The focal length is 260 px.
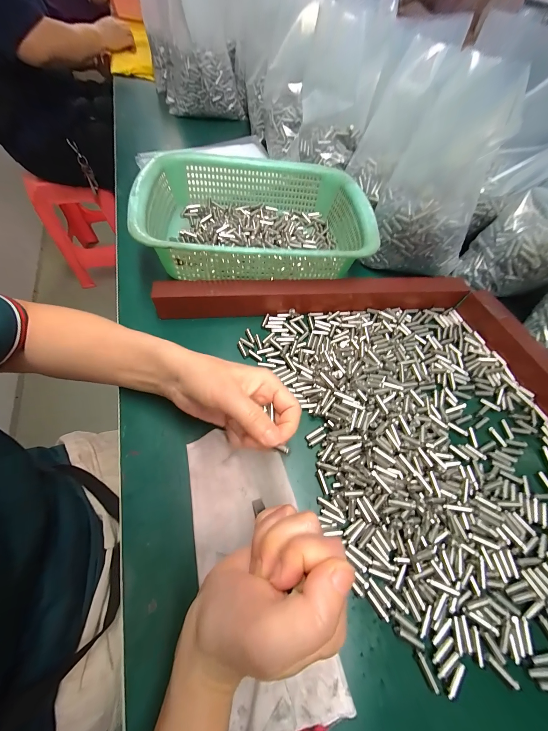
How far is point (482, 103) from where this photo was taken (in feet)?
0.865

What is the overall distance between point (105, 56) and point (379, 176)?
3.359ft

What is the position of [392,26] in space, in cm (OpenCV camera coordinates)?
(15.5, -44.2, 34.0)

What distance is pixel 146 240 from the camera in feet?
0.885

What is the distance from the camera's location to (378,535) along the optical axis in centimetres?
21.9

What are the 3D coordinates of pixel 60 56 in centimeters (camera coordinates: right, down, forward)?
(-60.1, -86.8, 73.1)

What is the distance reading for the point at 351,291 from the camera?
13.22 inches

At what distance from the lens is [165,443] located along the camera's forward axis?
0.245 metres

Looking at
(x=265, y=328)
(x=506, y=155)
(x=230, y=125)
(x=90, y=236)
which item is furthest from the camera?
(x=90, y=236)

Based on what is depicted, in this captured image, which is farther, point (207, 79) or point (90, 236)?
point (90, 236)

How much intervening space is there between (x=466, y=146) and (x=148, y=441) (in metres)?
0.477

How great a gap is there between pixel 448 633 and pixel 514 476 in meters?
0.151

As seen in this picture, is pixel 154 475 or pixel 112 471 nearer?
pixel 154 475

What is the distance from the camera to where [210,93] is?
58.8cm

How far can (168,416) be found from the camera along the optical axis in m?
0.258

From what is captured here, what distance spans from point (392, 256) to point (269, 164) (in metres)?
0.237

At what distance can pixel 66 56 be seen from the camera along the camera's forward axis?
0.739 m

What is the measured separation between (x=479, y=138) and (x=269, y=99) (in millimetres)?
408

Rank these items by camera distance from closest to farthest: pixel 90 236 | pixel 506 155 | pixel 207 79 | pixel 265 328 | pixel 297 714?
1. pixel 297 714
2. pixel 265 328
3. pixel 506 155
4. pixel 207 79
5. pixel 90 236

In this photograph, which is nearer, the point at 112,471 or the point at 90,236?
the point at 112,471

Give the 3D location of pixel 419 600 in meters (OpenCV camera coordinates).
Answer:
(0.111, 0.178, 0.197)

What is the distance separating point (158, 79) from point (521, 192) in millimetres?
920

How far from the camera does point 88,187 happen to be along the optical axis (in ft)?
3.215
